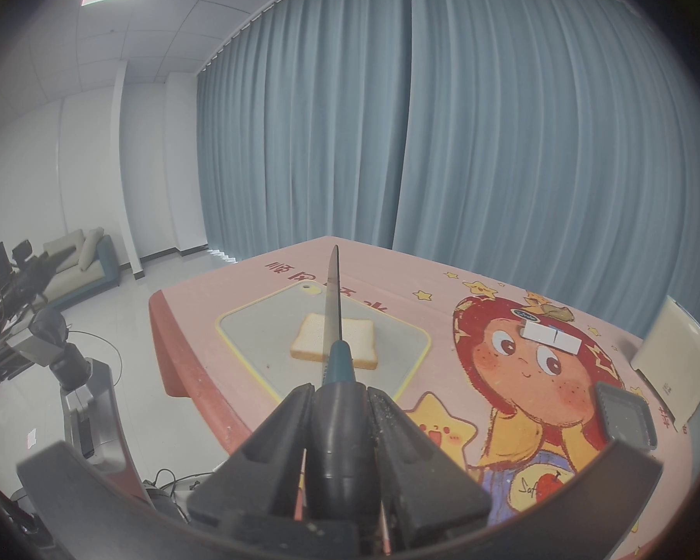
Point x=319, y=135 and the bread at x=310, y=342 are 1.433 meters apart.
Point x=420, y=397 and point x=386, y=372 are 0.045 meters apart.
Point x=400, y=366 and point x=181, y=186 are 3.535 meters apart.
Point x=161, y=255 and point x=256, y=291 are 3.581 meters apart.
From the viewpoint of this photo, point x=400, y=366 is 0.217 meters away.
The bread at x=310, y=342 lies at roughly 0.227 meters from the camera.
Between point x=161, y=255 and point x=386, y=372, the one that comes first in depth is point x=386, y=372.
